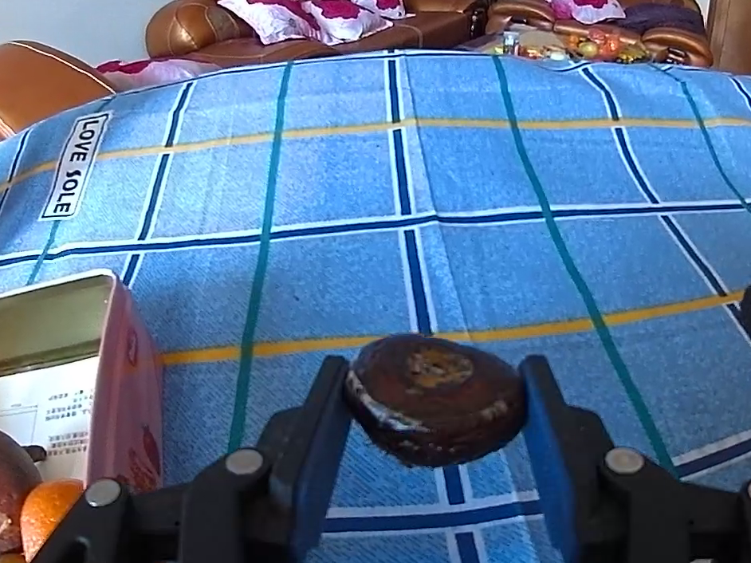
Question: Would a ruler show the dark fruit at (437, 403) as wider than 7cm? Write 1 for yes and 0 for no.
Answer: 0

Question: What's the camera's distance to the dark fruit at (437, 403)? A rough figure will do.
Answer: approx. 10cm

